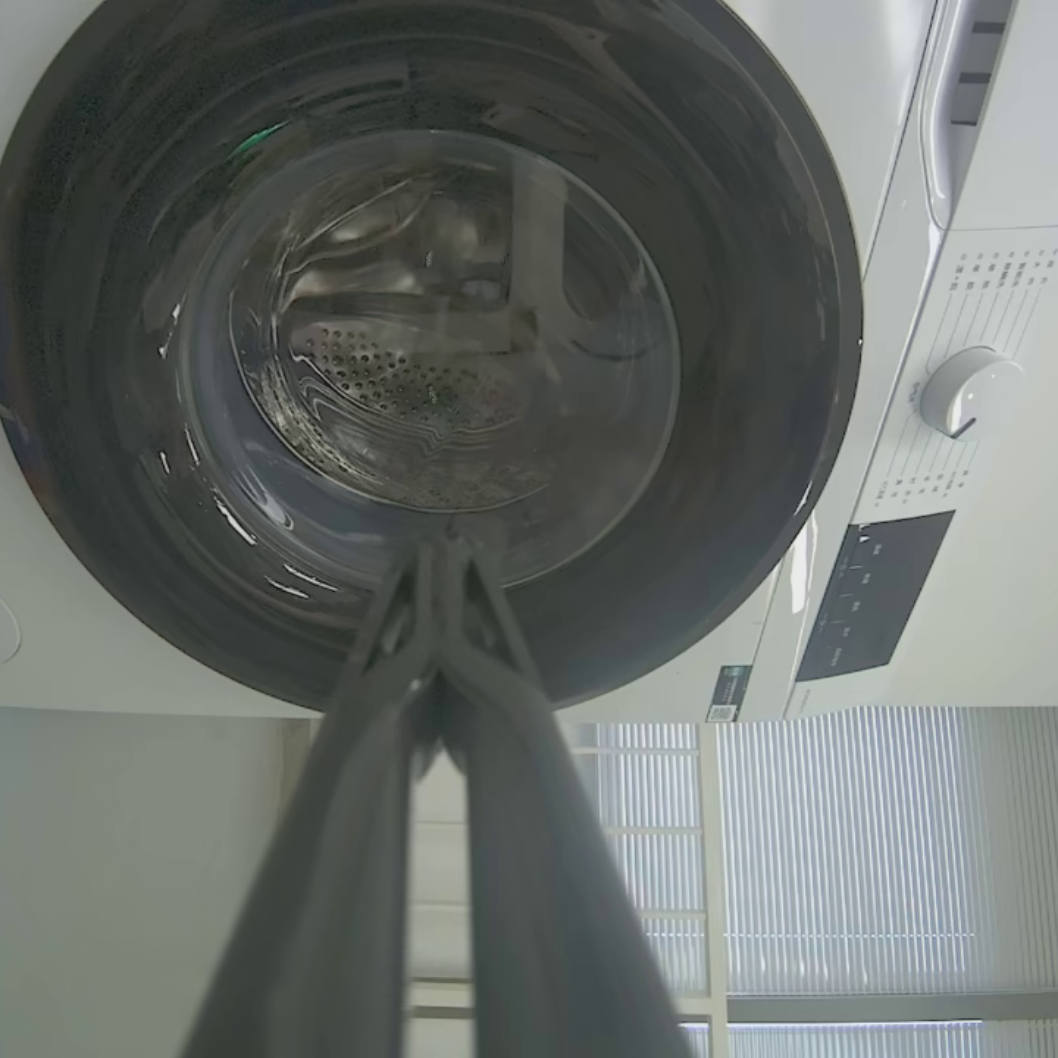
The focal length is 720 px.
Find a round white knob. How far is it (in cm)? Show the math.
Pixel: (967, 401)
Edges: (948, 437), (997, 353)
Apparent size = √((997 − 948)² + (437 − 353)²) = 97 px
Actual size ≈ 5.8 cm
Depth = focal length × actual size ÷ apparent size = 720 × 5.8 ÷ 97 = 43.1 cm
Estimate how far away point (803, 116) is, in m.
0.344
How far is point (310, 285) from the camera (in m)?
0.457
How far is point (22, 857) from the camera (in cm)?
79.3
